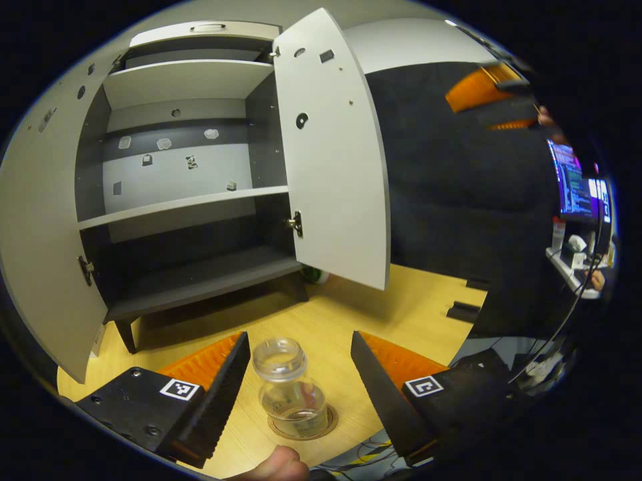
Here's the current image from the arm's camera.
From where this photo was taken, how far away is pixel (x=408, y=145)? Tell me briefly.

It's about 928 millimeters away.

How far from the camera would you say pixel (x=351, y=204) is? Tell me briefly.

I'd estimate 328 millimeters.

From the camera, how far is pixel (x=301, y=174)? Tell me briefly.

404 millimeters or so.

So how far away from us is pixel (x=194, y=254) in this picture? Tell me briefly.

Maybe 559 millimeters.

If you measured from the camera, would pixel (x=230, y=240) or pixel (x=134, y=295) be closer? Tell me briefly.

Pixel (x=134, y=295), it seems.

